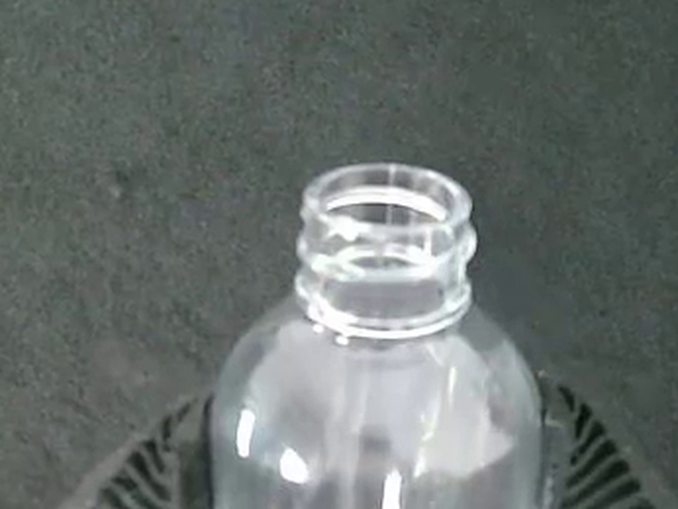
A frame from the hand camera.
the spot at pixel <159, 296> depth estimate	28.9 centimeters
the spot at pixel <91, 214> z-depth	29.6 centimeters
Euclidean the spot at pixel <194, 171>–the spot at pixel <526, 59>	10.7 centimeters
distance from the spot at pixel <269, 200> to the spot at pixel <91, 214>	6.2 centimeters
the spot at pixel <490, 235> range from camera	25.8 centimeters
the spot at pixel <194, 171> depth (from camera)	28.5 centimeters
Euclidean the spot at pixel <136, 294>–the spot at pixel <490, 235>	11.6 centimeters
